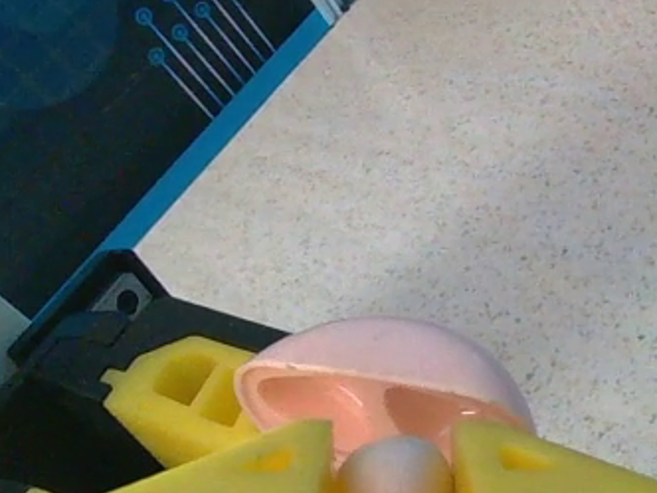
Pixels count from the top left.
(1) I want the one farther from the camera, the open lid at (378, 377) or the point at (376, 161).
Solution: The point at (376, 161) is the farther one.
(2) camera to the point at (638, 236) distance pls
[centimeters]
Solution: It's 43.9 cm away.
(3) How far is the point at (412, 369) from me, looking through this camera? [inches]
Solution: Its depth is about 4.1 in.
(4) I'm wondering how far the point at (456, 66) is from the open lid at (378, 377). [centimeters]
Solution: I get 58.8 cm.
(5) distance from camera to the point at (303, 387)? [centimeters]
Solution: It's about 11.7 cm away.
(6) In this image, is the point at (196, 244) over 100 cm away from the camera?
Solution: No
